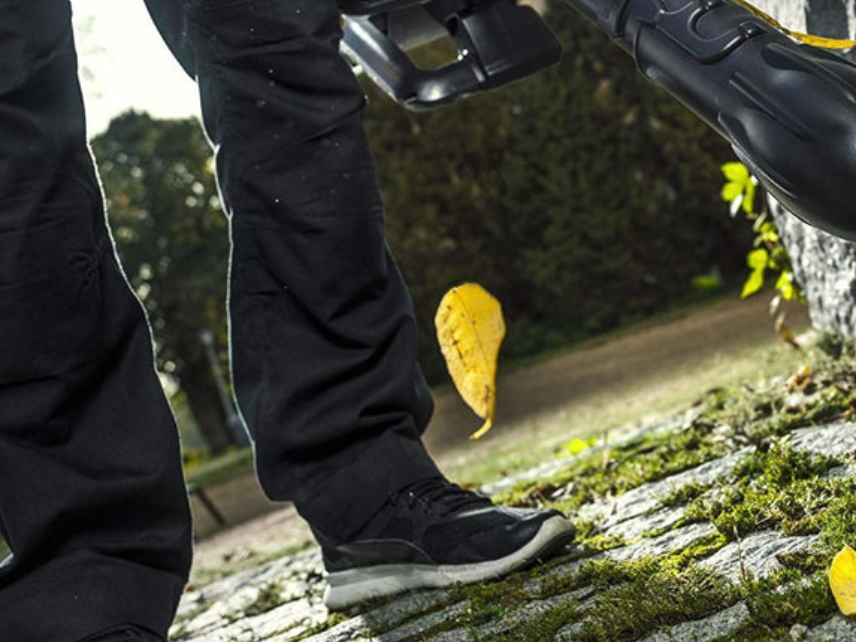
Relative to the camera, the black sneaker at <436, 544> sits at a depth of 147.6 centimeters.
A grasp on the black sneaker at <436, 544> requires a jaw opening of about 10.4 centimeters.
